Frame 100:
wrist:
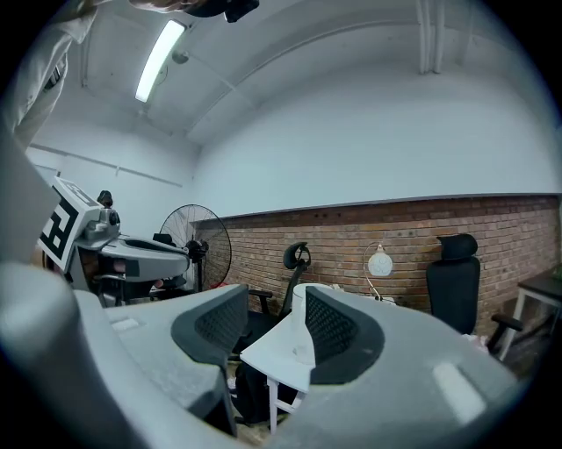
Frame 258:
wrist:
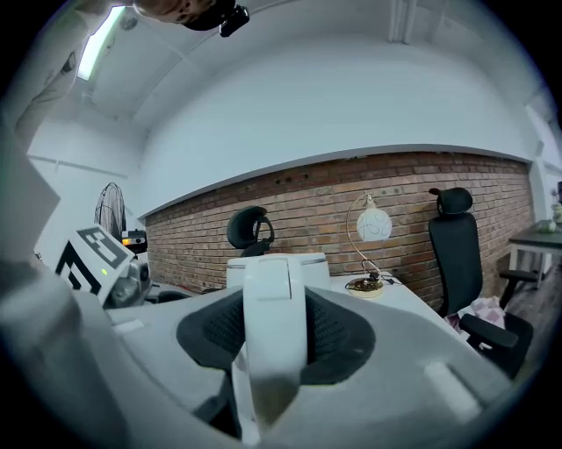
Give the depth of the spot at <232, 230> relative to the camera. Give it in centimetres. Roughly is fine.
44

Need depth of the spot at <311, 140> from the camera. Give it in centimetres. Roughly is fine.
65

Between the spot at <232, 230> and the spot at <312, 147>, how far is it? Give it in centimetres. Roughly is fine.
58

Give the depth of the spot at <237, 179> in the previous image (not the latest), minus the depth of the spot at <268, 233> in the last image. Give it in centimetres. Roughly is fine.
69

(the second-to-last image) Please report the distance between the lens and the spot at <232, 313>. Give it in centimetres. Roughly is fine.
7

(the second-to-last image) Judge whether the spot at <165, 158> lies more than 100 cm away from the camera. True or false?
true

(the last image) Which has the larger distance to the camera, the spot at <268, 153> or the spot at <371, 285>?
spot at <268, 153>

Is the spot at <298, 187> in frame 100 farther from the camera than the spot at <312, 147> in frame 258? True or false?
true

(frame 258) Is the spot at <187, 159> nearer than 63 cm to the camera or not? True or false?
false

